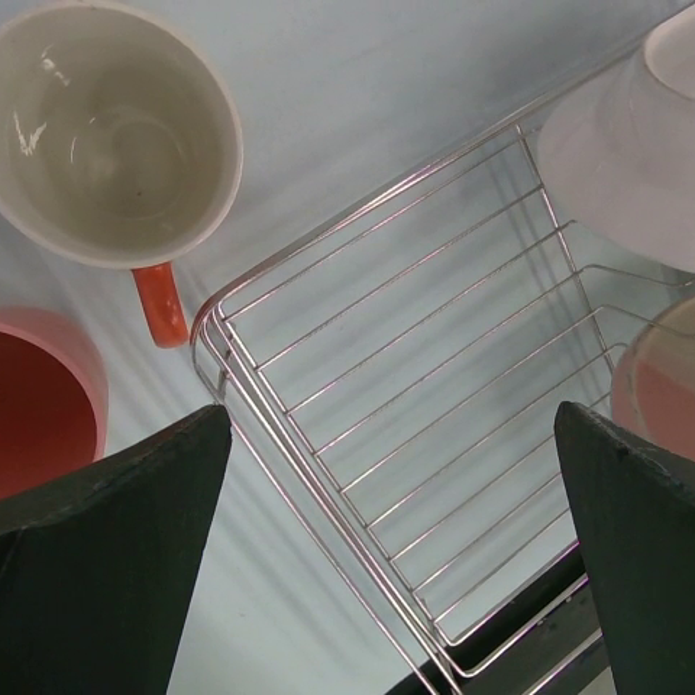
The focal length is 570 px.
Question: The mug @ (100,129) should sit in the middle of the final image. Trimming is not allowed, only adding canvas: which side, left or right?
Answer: left

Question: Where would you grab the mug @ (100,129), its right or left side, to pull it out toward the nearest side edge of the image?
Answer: left

